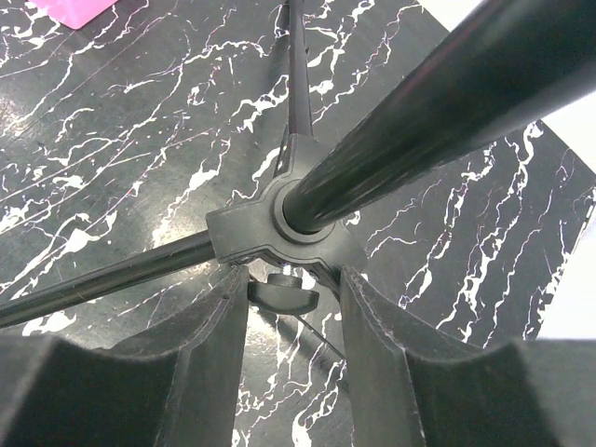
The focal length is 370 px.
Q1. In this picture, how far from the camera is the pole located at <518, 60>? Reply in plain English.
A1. Looks like 4.1cm.

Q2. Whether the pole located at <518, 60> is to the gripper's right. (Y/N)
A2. Y

